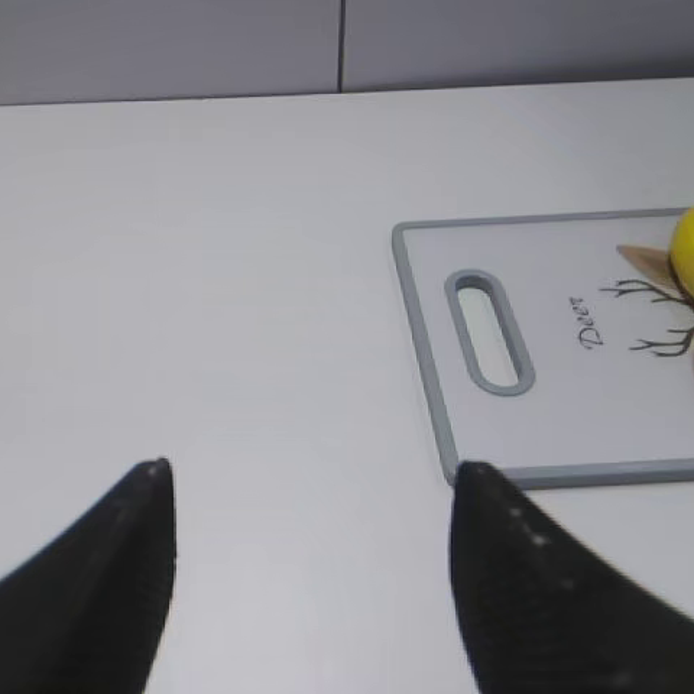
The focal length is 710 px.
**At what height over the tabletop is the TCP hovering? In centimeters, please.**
around 23.9 cm

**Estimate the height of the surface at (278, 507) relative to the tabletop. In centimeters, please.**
around 0.0 cm

